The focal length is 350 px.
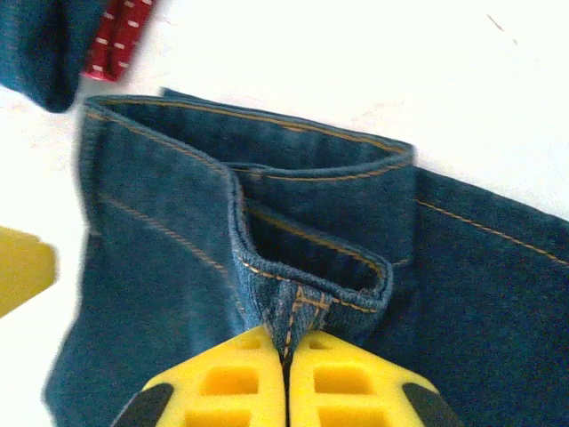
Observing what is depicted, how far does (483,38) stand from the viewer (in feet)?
0.449

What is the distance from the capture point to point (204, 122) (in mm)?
164

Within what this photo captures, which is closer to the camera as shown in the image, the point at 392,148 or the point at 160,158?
the point at 392,148

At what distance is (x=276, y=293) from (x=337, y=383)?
0.024 meters

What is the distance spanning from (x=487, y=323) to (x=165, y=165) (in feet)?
0.456

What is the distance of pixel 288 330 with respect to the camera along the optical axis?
82 millimetres

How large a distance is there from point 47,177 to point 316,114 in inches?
9.68

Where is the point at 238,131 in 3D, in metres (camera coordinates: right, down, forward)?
(-0.019, -0.038, 0.157)

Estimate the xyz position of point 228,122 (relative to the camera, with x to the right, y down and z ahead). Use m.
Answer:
(-0.024, -0.042, 0.159)

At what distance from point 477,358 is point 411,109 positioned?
0.100 m

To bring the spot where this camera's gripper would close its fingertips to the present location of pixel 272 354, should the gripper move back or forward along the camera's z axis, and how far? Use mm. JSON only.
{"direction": "back", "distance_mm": 18}

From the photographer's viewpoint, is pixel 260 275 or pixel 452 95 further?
pixel 452 95

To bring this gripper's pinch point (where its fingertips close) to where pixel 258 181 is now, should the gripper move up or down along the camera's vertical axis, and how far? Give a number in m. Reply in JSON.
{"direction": "up", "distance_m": 0.047}

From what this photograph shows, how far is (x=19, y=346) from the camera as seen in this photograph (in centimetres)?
29.4

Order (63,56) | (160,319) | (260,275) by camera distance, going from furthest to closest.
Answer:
(63,56) > (160,319) > (260,275)

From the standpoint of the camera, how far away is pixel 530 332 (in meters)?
0.115

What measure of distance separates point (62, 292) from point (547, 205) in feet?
1.008

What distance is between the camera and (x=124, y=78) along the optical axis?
0.248m

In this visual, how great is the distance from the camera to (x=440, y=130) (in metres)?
0.142

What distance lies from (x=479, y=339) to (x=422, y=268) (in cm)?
3.0

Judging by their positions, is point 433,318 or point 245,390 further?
point 433,318

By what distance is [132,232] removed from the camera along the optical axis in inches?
6.50

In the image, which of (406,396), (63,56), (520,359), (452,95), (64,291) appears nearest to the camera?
(406,396)

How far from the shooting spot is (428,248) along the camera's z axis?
0.427ft

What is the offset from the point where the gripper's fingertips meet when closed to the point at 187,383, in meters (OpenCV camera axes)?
(-0.019, -0.004, -0.029)

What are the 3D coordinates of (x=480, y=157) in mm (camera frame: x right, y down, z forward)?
(78, -22, 134)

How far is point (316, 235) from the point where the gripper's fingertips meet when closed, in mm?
41
